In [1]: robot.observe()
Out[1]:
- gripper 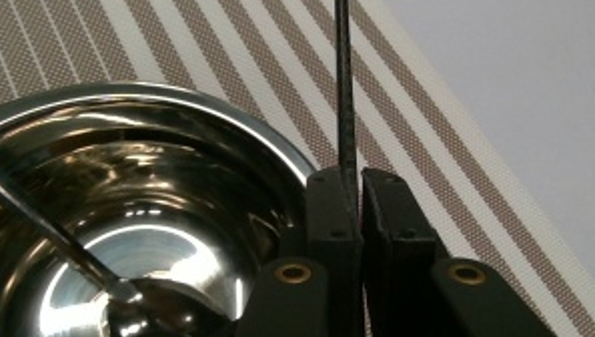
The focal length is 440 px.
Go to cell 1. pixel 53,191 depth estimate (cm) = 15.0
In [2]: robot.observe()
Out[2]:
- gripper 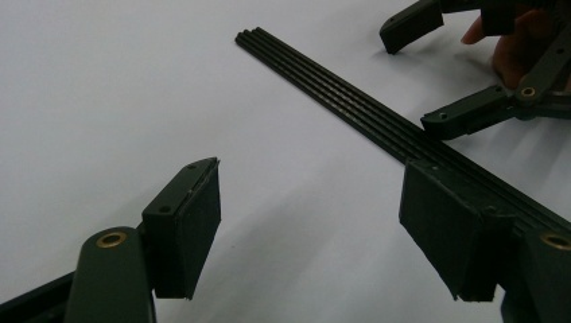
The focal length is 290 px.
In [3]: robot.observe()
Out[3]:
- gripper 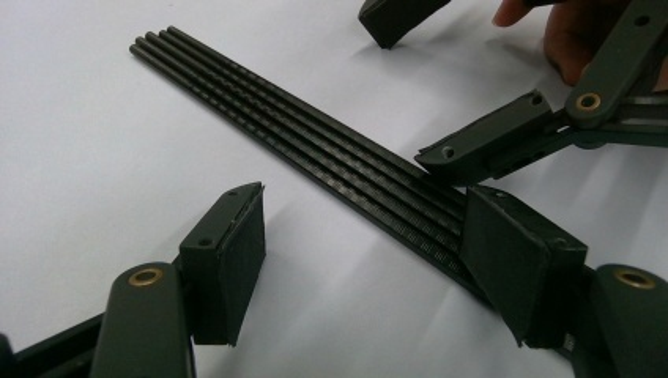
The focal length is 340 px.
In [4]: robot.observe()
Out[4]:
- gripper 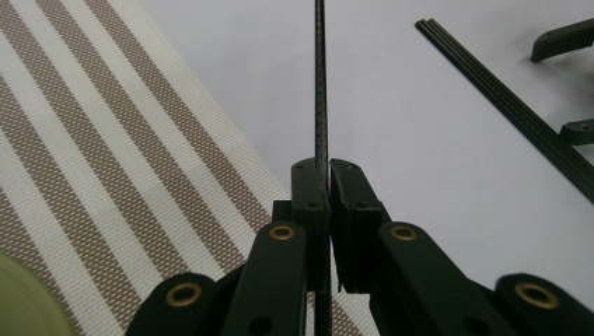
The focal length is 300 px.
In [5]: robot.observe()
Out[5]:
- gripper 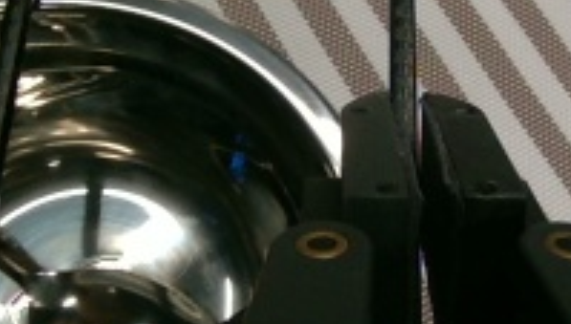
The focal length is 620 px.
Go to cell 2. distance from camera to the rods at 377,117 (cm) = 17.1
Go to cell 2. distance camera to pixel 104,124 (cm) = 14.7
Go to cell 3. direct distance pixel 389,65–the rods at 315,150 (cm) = 6.3
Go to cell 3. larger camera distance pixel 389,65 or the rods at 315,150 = pixel 389,65
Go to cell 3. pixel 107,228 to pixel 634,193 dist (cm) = 18.8
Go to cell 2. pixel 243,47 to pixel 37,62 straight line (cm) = 11.7
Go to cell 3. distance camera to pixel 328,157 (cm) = 12.2
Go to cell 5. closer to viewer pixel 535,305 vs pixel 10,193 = pixel 535,305
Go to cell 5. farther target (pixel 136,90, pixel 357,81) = pixel 357,81
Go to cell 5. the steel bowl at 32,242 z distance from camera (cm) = 16.7
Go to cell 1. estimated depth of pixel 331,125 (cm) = 21.6
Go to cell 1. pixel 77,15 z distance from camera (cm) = 21.7
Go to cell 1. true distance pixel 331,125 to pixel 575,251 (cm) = 13.7
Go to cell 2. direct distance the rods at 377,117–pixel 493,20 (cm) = 10.8
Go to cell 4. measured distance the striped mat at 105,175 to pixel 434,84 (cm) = 21.5
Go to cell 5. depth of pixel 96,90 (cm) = 15.4
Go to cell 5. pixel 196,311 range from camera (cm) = 15.9
